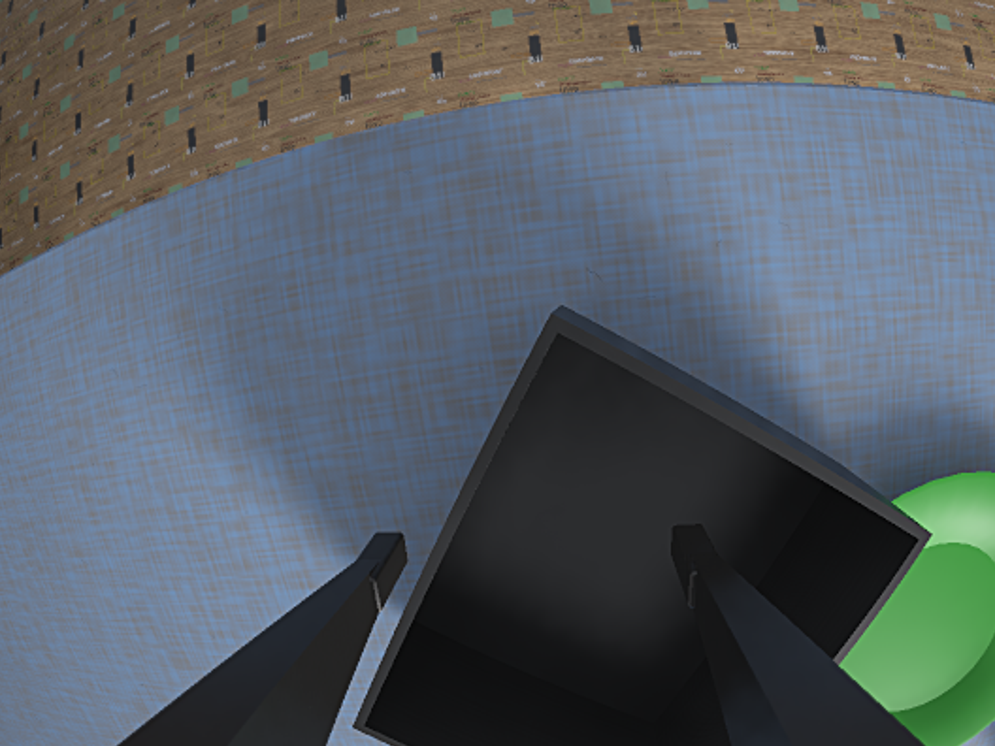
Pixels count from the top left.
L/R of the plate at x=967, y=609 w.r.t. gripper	right
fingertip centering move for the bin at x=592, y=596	right by 2 cm / down by 6 cm
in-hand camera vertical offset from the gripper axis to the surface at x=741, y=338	up by 4 cm
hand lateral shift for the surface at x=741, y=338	right by 7 cm
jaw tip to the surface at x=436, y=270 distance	12 cm
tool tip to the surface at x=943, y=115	23 cm
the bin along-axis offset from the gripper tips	8 cm
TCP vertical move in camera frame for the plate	down
